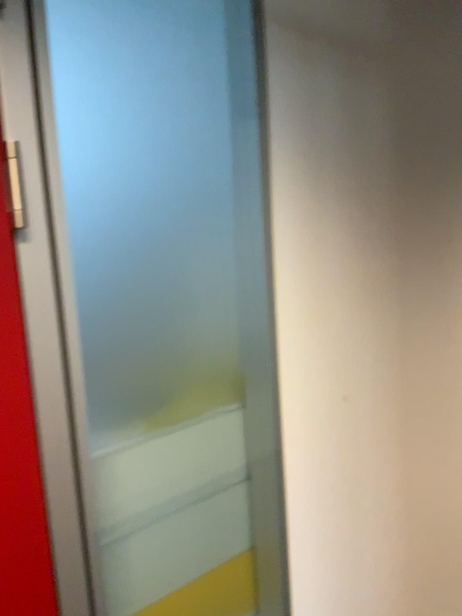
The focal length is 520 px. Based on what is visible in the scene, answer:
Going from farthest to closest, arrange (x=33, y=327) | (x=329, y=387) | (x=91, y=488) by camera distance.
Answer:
(x=329, y=387), (x=91, y=488), (x=33, y=327)

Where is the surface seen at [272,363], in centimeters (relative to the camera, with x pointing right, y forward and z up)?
(9, 116, -14)

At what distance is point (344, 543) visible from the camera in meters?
1.32

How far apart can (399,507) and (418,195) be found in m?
0.91

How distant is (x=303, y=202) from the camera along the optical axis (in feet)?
3.74

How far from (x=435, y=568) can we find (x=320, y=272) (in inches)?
47.3

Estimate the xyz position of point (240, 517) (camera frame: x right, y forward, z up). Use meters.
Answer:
(0.03, 1.23, -0.51)

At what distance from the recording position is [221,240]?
3.64ft

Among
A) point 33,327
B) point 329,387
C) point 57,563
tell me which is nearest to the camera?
point 33,327

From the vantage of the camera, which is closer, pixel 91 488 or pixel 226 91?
pixel 91 488

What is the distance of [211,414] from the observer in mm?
1150

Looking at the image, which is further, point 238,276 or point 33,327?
point 238,276

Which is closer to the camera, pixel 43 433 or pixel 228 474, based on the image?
pixel 43 433

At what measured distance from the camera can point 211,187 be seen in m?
1.10

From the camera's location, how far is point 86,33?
2.95ft

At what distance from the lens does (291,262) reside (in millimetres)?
1127

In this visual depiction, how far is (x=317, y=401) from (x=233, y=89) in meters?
0.72

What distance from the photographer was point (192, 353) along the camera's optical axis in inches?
43.3

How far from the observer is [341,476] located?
131cm

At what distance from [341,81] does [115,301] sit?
2.39 feet

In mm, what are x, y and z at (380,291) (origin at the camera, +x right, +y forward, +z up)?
(397, 1371, 27)

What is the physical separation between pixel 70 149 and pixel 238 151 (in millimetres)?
362

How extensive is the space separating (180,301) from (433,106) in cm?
100
